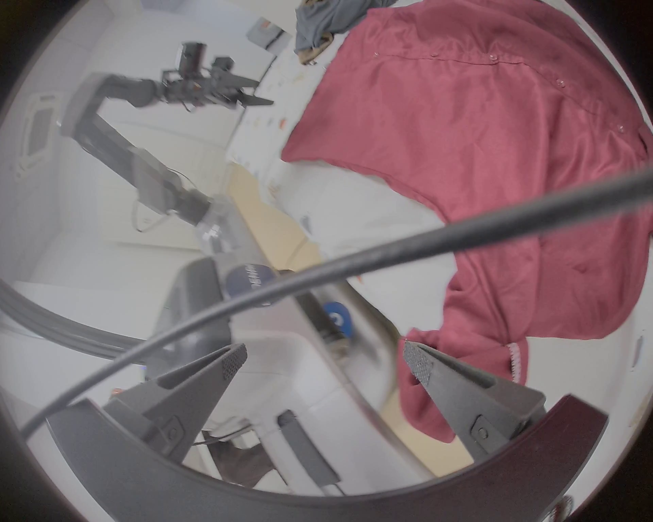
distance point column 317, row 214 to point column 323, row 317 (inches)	6.8
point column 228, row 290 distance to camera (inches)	7.5
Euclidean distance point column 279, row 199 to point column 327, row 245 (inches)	8.2
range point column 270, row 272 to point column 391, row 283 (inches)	6.2
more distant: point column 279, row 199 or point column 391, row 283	point column 279, row 199
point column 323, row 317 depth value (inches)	11.1
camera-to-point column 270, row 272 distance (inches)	9.3
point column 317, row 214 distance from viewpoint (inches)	11.3
